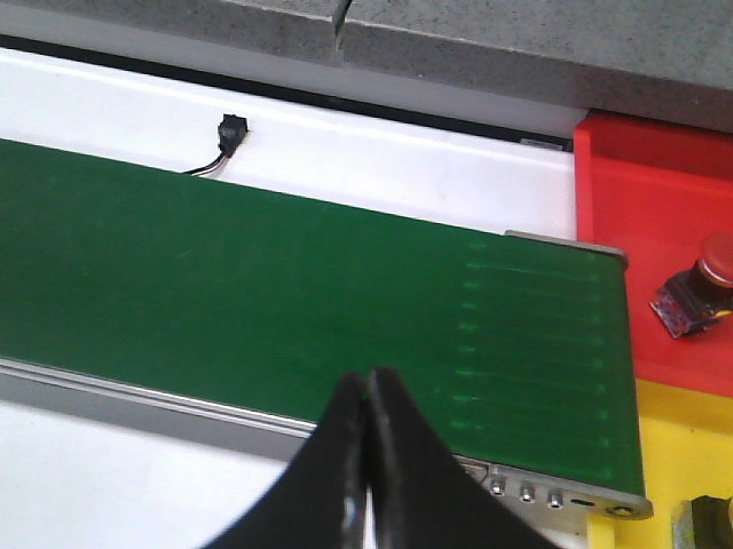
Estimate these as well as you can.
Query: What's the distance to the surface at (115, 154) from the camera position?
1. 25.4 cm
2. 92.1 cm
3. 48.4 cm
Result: 3. 48.4 cm
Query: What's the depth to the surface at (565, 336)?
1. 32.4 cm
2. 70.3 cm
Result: 1. 32.4 cm
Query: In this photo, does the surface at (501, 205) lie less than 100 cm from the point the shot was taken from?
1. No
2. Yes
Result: 2. Yes
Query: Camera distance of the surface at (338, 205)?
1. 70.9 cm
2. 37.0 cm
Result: 2. 37.0 cm
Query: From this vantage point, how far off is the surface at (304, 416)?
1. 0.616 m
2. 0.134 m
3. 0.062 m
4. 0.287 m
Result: 4. 0.287 m
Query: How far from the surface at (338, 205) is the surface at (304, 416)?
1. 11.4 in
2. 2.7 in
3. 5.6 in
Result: 3. 5.6 in
